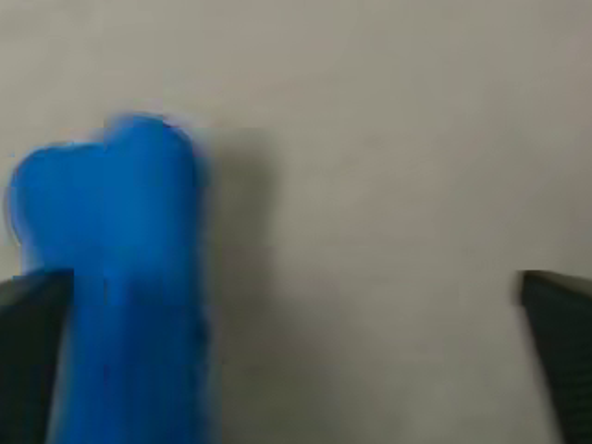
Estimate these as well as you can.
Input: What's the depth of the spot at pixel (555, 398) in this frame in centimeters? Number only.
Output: 9.7
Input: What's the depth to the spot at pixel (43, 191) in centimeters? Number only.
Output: 13.0
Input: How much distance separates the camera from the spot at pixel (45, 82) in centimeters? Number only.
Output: 16.0
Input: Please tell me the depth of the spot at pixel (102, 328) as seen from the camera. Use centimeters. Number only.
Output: 11.3
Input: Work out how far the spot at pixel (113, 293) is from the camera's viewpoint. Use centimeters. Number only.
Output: 11.9
